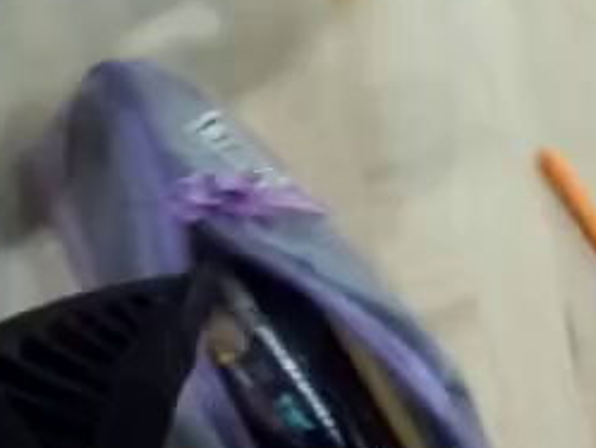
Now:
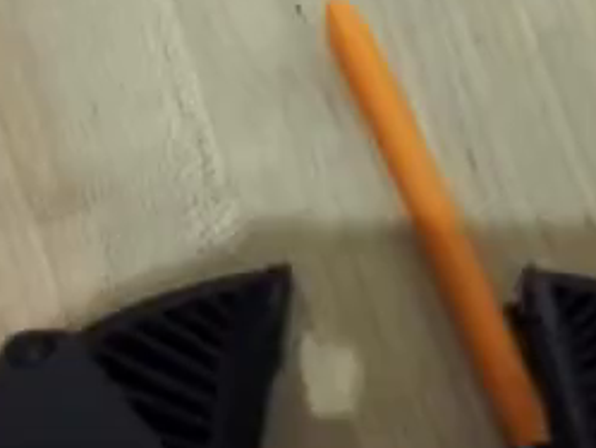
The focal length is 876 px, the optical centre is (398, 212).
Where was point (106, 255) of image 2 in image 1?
[393, 206]
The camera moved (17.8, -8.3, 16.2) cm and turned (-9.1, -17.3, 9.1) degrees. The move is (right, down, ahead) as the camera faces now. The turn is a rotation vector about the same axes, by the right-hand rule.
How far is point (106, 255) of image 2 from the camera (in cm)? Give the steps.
Same point in image 1: (393, 206)
Lens distortion: small
With the camera's turn undone = (393, 206) rotated by (9.1, 17.3, -9.1) degrees = (654, 40)
Shift in x = 654 - 106 = 548 px
Pixels from centre = 654 - 398 = 256 px
Depth = (focal length · move right - pixels from centre · move ahead) / shift = (876 · 17.8 - 256 · 16.2) / 548 = (15592.8 - 4147.2) / 548 = 11445.6 / 548 = 20.9 cm
